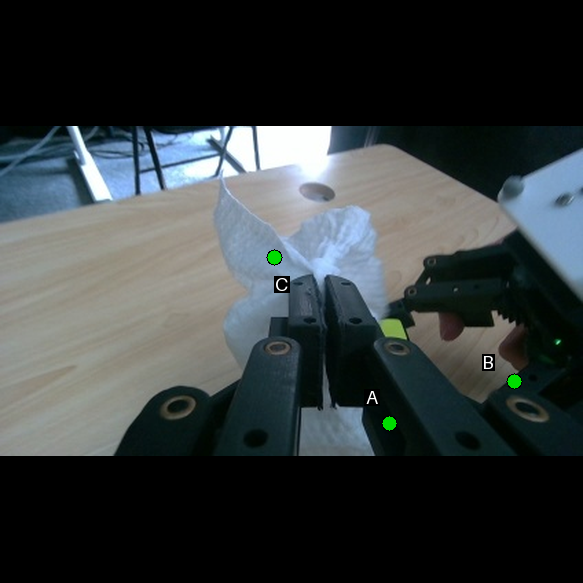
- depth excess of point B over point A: 6.4 cm
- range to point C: 12.5 cm
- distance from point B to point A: 10.0 cm
